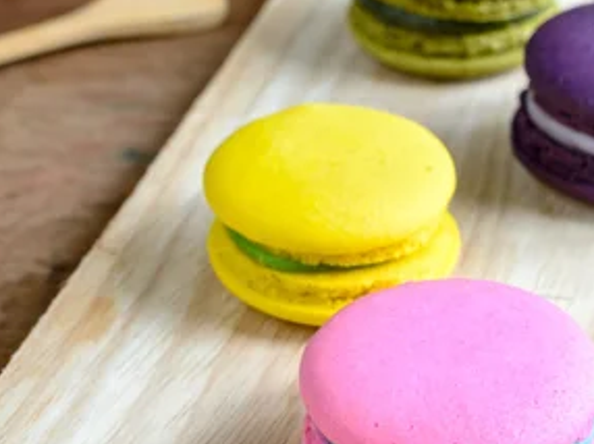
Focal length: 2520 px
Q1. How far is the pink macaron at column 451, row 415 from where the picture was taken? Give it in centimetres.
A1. about 38.2 cm

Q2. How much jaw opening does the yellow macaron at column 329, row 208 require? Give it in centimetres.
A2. about 4.2 cm

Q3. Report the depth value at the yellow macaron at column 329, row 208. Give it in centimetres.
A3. about 42.2 cm

